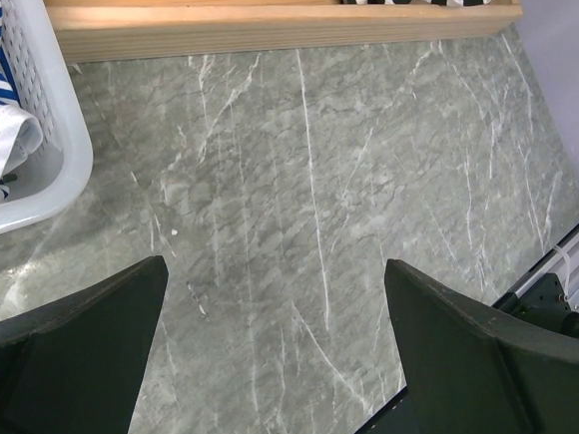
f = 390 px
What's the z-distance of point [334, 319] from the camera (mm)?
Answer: 388 mm
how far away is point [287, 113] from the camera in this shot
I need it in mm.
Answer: 394 mm
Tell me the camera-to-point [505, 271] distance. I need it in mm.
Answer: 507 mm
